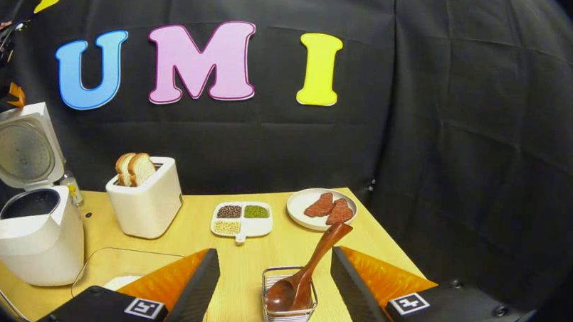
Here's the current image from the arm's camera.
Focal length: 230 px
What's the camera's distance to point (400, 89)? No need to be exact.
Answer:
The depth is 871 mm.
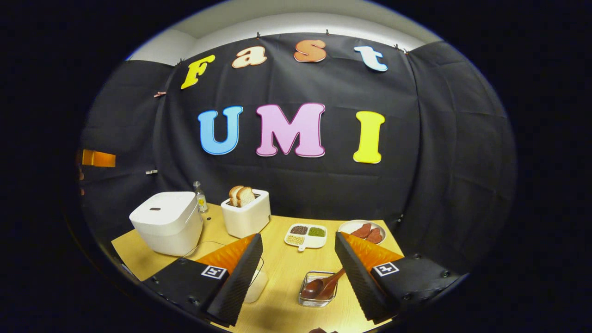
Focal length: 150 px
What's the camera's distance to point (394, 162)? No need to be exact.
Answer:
The depth is 723 mm.
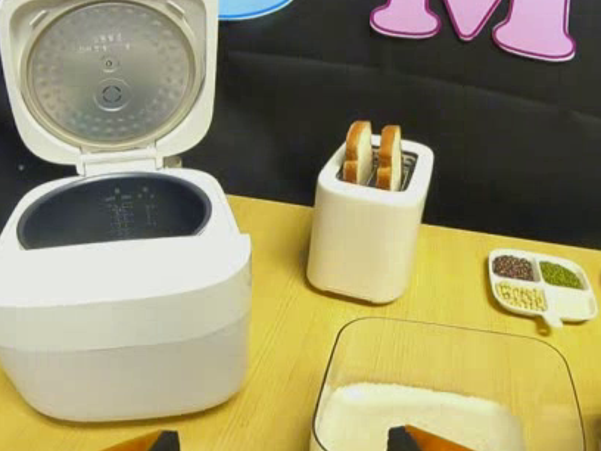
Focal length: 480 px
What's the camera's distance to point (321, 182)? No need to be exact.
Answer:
The depth is 523 mm.
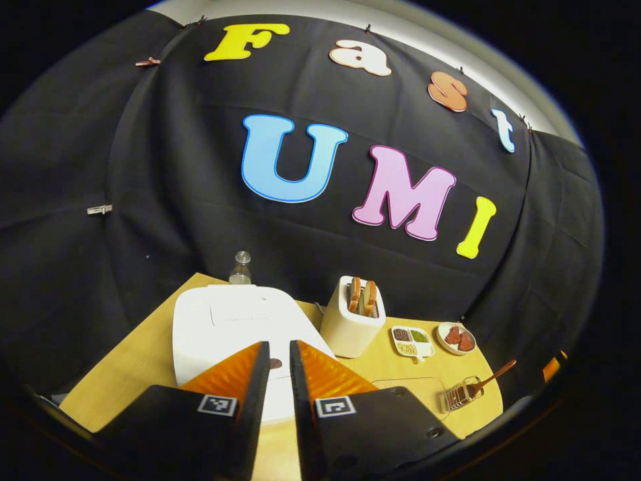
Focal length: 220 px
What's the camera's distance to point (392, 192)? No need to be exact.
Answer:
The depth is 677 mm.
